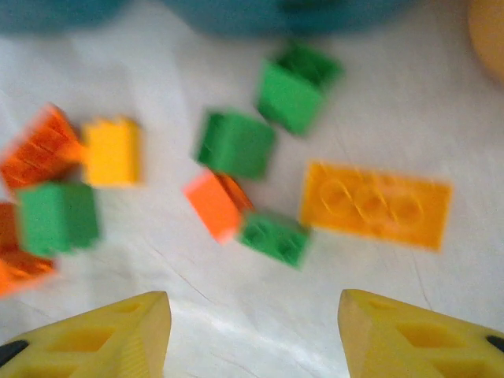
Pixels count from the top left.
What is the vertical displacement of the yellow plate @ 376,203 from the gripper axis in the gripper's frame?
Up 3 millimeters
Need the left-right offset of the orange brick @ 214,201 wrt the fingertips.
Left 19 millimeters
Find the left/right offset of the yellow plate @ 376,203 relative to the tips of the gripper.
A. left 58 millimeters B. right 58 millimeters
B.
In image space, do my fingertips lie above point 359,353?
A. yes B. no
A.
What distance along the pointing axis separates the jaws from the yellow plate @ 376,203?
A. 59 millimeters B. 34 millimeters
A.
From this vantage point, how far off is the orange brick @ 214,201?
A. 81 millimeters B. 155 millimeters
B.
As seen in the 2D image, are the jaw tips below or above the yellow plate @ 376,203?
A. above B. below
B.
